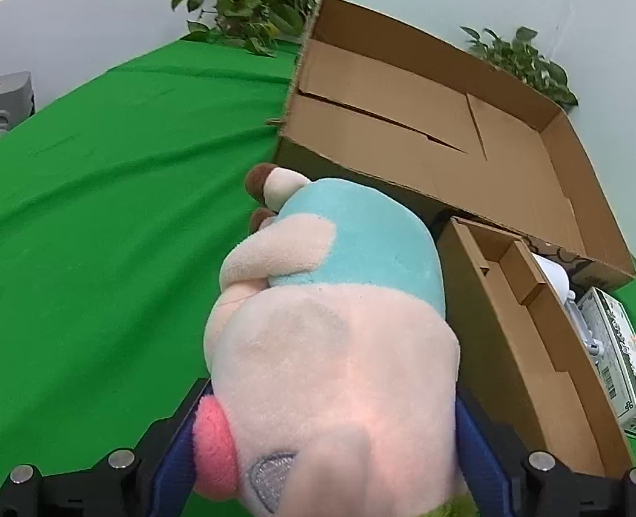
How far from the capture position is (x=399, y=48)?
18.41 inches

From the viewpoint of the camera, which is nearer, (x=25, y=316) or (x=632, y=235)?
(x=25, y=316)

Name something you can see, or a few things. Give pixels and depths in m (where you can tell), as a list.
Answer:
- insert tray [522,349]
- large open cardboard box [449,137]: 0.434 m
- pink plush pig [328,343]: 0.088 m
- green-and-white carton [625,355]: 0.256 m

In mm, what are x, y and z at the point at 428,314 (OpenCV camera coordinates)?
(32, 16, 103)

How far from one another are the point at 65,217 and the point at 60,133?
16.1 centimetres

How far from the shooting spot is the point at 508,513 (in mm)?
54

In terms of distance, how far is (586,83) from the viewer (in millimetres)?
874

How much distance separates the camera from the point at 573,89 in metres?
0.93

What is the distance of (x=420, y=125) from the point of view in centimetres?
42.4

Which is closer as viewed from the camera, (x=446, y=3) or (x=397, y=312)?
(x=397, y=312)

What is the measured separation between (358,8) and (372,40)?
0.177 feet

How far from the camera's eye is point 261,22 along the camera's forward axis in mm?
820

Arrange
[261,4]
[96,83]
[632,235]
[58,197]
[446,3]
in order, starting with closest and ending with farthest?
[58,197]
[96,83]
[632,235]
[261,4]
[446,3]

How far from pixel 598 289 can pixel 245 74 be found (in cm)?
60.3

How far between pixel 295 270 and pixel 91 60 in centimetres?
152.6

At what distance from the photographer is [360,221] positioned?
12.1 cm

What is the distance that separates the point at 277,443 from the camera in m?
0.08

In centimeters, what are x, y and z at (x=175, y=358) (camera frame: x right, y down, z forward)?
(-7.8, 5.3, 18.6)
